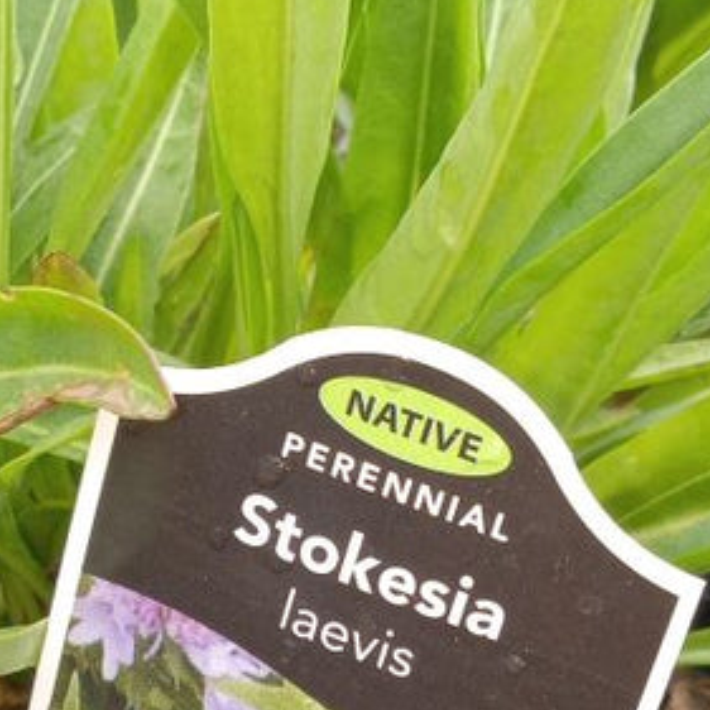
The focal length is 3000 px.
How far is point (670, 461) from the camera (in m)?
0.52
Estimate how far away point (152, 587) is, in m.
0.49
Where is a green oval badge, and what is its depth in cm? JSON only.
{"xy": [415, 425], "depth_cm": 46.4}
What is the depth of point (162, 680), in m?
0.49
